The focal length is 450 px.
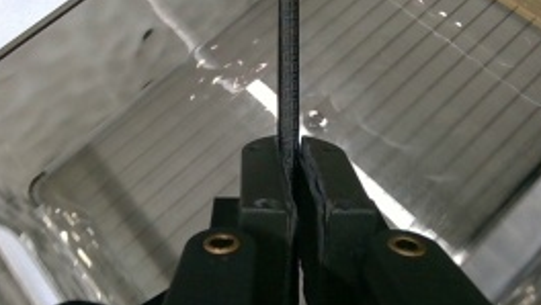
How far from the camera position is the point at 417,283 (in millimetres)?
62

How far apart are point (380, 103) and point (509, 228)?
0.077 meters

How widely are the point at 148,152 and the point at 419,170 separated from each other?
0.422ft

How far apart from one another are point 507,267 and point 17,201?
0.213 m

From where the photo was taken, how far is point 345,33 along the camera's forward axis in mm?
233

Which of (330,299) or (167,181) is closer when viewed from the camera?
(330,299)

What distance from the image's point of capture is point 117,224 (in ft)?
0.685

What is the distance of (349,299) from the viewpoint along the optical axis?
7.5cm

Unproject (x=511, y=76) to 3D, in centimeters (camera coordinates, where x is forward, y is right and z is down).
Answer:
(21.7, 11.4, -3.6)

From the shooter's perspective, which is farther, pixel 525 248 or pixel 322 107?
pixel 322 107

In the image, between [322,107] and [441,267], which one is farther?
[322,107]

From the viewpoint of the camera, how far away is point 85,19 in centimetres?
17.0

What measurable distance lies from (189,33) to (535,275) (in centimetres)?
18.8

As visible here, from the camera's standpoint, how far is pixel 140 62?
0.213m

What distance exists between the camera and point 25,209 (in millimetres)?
199

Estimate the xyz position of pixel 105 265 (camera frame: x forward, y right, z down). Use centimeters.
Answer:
(20.3, -7.6, 5.2)

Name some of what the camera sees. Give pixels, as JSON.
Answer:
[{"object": "black chopstick", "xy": [285, 17]}]

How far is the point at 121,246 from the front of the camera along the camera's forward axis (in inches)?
8.06
